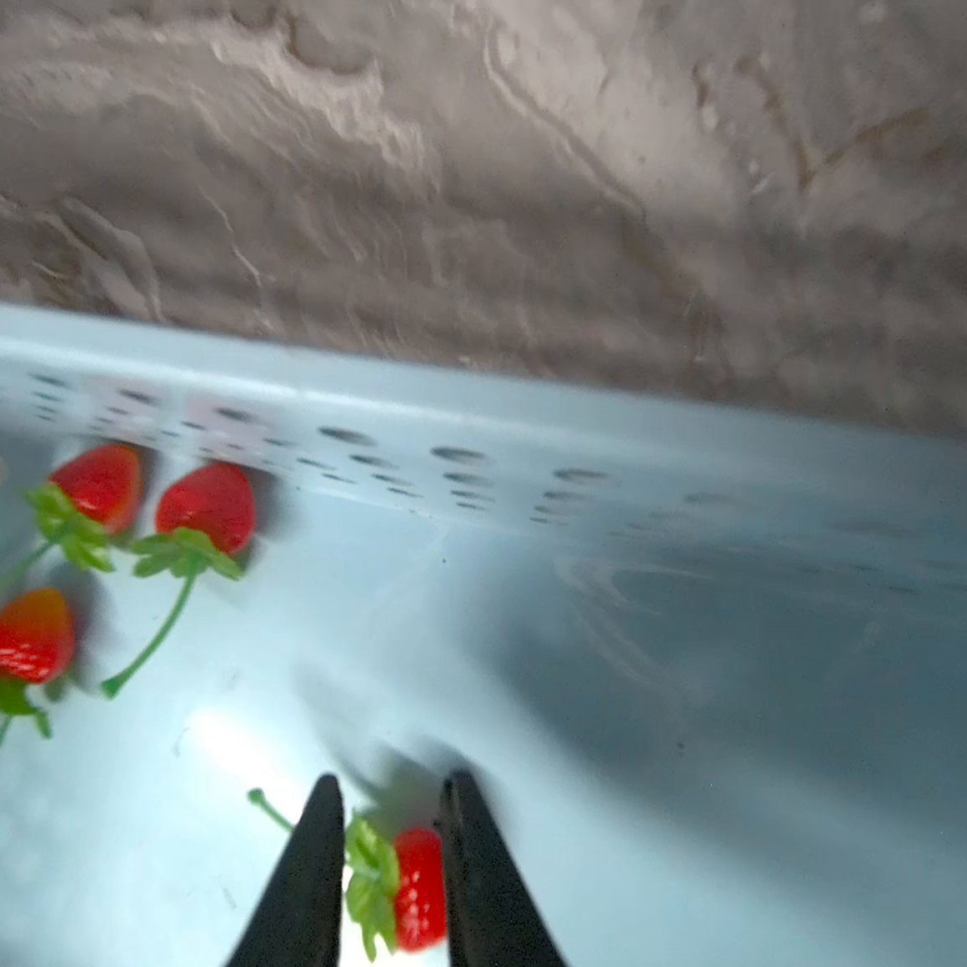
left-right and up-down from the tool axis to the red berry located at 418,901 ... right by 0.003 meters, down by 0.042 meters
sideways offset of the small red strawberry located at 85,505 from fingertips ... left by 0.079 meters
the blue basket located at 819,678 separation from fingertips ... 0.094 meters
measured depth of the red berry located at 418,901 ... 0.123 meters
